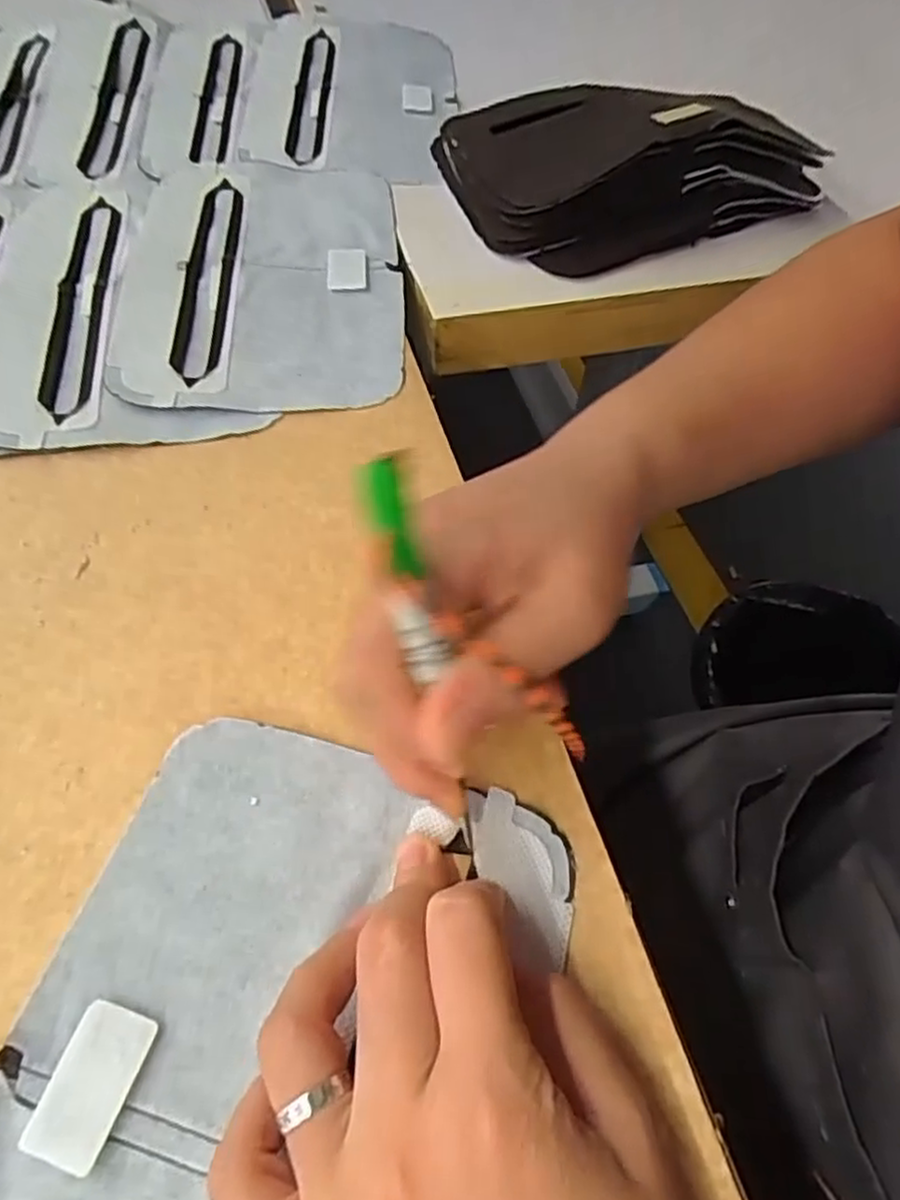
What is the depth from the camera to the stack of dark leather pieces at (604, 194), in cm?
39.8
